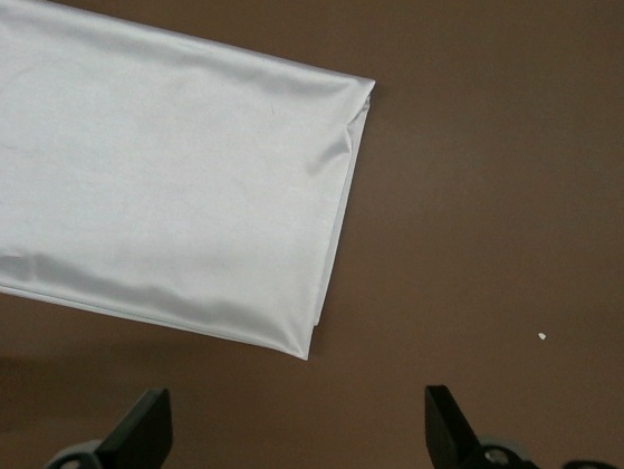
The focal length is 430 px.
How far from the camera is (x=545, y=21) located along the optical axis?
1.740 feet

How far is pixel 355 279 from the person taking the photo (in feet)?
1.80

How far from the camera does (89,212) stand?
1.759 feet

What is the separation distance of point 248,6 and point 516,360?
1.850 feet

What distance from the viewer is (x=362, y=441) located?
0.56 m

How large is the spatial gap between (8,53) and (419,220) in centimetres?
53.8

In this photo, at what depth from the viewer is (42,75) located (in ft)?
1.73

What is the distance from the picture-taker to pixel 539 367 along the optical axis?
1.827 feet

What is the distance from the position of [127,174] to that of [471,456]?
1.708 feet

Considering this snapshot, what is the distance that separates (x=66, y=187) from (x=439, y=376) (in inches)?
20.71

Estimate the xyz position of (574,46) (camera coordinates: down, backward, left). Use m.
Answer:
(-0.239, -0.532, -0.334)

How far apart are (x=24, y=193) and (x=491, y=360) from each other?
62.4 centimetres

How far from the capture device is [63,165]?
0.53 meters

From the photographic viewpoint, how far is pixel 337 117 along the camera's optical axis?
20.55 inches

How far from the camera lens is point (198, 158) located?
53.4 centimetres

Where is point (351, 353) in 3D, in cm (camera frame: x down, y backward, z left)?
(15.3, -55.4, -5.1)

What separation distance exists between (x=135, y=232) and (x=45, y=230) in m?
0.11

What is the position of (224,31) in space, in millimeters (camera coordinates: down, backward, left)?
(-248, -529, 106)
